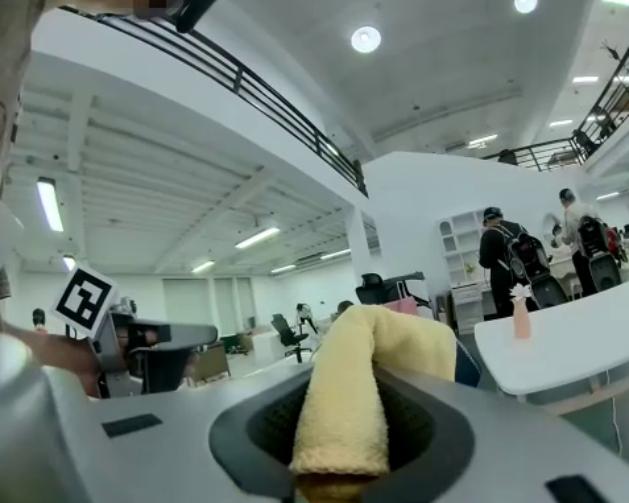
(1) Checking: how far is point (474, 337) from my camera right now in meters? Roughly is fine.
Solution: I'd estimate 2.1 m.
(2) Tell me the distance from the viewpoint to point (367, 284). (Unit: meters) Roughly is fine.
Solution: Looks like 2.1 m.
(3) Need depth of point (326, 98) from the camera. (Unit: meters) Roughly is fine.
Solution: I'd say 3.6 m.
(4) How far back from the lens is point (228, 192) in meters? Roughly is fine.
Solution: Roughly 2.6 m from the viewpoint.
